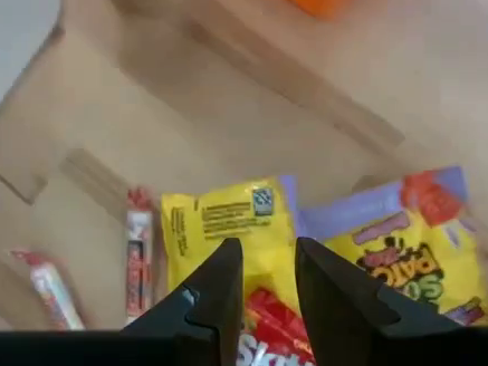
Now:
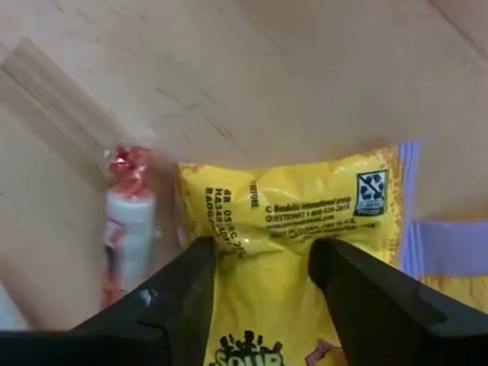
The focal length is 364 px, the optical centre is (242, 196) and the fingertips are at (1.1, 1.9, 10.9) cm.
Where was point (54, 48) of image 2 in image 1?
[92, 145]
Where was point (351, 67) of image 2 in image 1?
[241, 132]
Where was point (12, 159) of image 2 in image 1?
[71, 204]
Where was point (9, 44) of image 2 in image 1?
[70, 146]
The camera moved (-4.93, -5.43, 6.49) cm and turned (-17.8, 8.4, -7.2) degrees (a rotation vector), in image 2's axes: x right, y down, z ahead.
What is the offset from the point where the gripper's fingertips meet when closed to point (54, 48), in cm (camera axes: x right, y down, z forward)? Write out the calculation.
Match in image 1: (92, 145)
Lens distortion: small
Corrected for the turn = (92, 145) rotated by (17.8, -8.4, 7.2) degrees = (20, -17)
Shift in y = -17 − 48 = -65 px
Pixels from centre = -17 − 196 = -213 px
Depth = (focal length × move down − pixels from centre × move ahead) / shift = (364 × (-5.43) − (-213) × 6.49) / (-65) = (-1976.52 − (-1382.37)) / (-65) = -594.15 / (-65) = 9.1 cm
Right of the camera = (x − centre x) × depth / focal length = (54 − 242) × 9.1 / 364 = -4.7 cm
Down from the camera = (y − centre y) × depth / focal length = (48 − 196) × 9.1 / 364 = -3.7 cm
Offset = (right, down, depth) − fingertips = (-4.7, -3.7, 9.1) − (1.1, 1.9, 10.9) = (-5.8, -5.6, -1.8) cm
Between the fingers? no
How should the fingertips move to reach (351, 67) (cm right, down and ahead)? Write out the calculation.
Match in image 1: (241, 132)
Lens distortion: small
Corrected for the turn = (241, 132) rotated by (17.8, -8.4, 7.2) degrees = (201, 0)
Shift in x = 201 − 351 = -150 px
Pixels from centre = 201 − 242 = -41 px
Depth = (focal length × move right − pixels from centre × move ahead) / shift = (364 × (-4.93) − (-41) × 6.49) / (-150) = (-1794.52 − (-266.09)) / (-150) = -1528.43 / (-150) = 10.2 cm
Right of the camera = (x − centre x) × depth / focal length = (351 − 242) × 10.2 / 364 = 3.1 cm
Down from the camera = (y − centre y) × depth / focal length = (67 − 196) × 10.2 / 364 = -3.6 cm
Offset = (right, down, depth) − fingertips = (3.1, -3.6, 10.2) − (1.1, 1.9, 10.9) = (2.0, -5.5, -0.7) cm
Between the fingers? no
